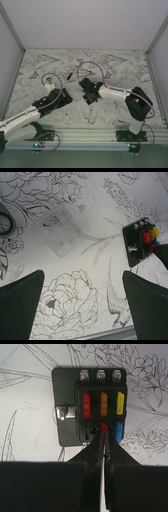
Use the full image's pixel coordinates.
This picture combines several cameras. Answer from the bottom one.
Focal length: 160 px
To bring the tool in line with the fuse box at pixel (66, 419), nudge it left.
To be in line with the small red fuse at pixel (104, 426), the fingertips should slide 0.004m right.
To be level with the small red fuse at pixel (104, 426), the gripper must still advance 0.008m.
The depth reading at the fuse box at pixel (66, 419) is 0.165m.
